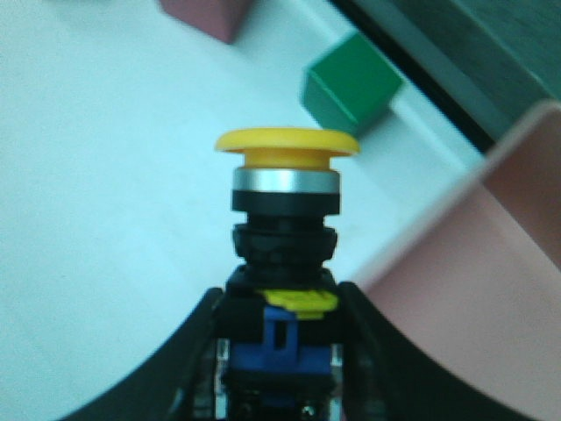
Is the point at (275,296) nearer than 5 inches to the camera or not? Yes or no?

Yes

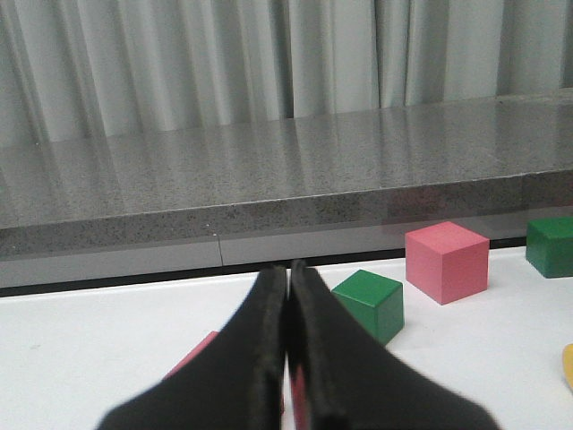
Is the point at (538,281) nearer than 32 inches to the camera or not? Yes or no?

Yes

